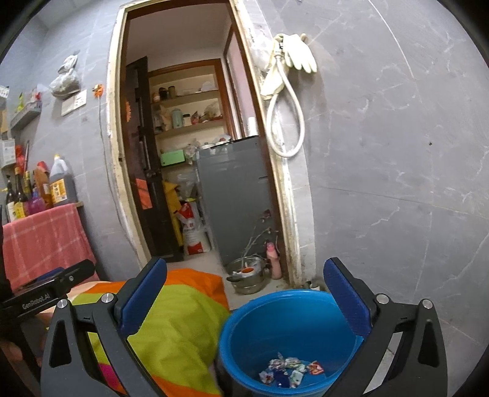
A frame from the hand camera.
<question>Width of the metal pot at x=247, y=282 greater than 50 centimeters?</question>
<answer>Nope</answer>
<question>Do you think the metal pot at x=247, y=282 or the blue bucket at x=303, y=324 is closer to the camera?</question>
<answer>The blue bucket</answer>
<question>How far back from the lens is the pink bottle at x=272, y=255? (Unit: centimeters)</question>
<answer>107.5 centimeters</answer>
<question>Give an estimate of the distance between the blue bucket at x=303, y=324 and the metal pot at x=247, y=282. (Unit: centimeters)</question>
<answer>62.9 centimeters</answer>
